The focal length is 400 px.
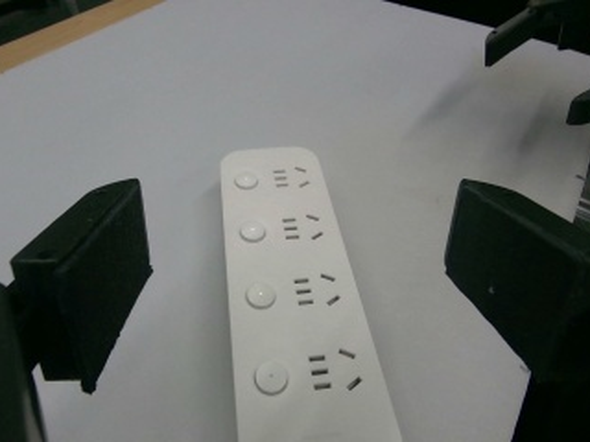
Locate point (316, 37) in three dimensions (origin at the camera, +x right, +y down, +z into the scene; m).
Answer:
(0.025, -0.219, 0.478)

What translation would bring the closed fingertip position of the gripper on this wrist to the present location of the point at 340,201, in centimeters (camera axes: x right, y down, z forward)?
(3.0, -1.6, 18.6)

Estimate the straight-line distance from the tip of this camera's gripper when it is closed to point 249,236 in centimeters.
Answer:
12.0

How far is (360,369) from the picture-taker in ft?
0.605

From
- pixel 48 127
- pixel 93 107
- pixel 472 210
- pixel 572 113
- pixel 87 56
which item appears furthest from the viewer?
pixel 87 56

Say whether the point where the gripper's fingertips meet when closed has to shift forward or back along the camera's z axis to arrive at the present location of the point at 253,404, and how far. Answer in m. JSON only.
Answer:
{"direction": "forward", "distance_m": 0.059}

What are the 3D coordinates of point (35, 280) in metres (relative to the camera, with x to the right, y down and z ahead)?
(-0.045, 0.010, 0.066)

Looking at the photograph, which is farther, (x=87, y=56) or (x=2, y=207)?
(x=87, y=56)

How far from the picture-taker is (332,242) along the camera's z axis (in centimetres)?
23.2

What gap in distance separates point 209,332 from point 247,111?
221mm

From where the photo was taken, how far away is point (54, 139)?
332 mm

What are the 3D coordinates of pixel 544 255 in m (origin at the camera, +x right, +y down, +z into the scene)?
(0.047, 0.006, 0.079)

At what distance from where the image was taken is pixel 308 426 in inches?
6.57

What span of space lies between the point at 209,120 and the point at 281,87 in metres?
0.088

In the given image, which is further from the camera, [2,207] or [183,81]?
[183,81]

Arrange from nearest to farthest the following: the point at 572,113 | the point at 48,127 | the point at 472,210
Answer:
the point at 472,210 < the point at 572,113 < the point at 48,127

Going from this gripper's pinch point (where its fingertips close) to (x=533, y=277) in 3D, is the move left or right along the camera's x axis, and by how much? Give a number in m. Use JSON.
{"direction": "right", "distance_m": 0.044}

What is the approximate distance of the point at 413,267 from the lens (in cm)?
26.1

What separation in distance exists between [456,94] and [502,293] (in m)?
0.361

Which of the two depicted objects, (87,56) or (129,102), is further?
(87,56)

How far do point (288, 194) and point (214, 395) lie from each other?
0.124m

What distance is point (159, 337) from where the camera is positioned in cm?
21.9

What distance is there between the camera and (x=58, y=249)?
0.227 feet

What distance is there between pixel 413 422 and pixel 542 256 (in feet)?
0.497

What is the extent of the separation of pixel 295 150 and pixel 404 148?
0.110m

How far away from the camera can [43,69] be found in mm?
409

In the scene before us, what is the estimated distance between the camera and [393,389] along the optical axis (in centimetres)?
20.9
